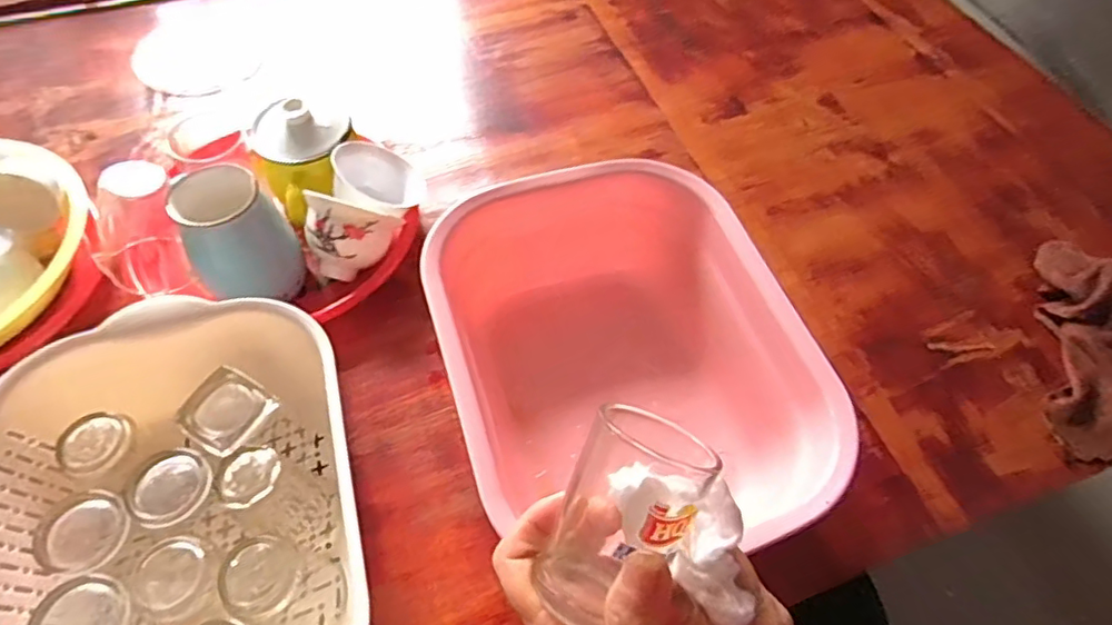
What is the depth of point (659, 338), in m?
0.42
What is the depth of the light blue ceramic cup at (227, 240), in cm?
52.4
